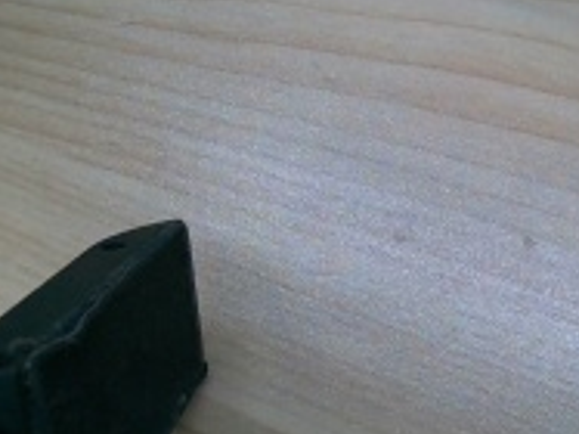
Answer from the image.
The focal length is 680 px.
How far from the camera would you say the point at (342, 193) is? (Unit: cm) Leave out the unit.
11.3
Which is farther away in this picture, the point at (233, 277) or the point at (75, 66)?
point at (75, 66)
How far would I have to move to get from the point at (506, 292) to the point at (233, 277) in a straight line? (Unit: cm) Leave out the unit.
4.3
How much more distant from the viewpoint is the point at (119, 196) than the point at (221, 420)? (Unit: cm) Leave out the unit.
2.2
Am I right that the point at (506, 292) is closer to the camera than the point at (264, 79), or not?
yes
